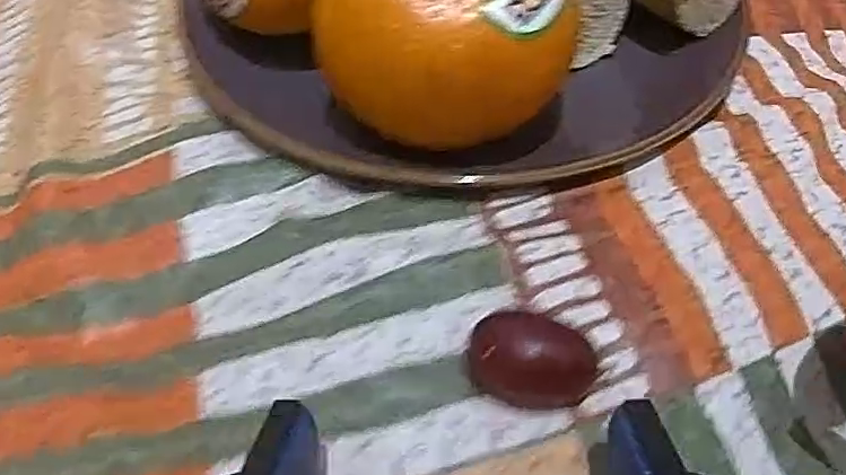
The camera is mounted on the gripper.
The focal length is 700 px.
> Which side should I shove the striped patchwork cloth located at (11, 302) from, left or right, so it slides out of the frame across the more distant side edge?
left
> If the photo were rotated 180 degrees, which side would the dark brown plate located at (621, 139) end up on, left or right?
left
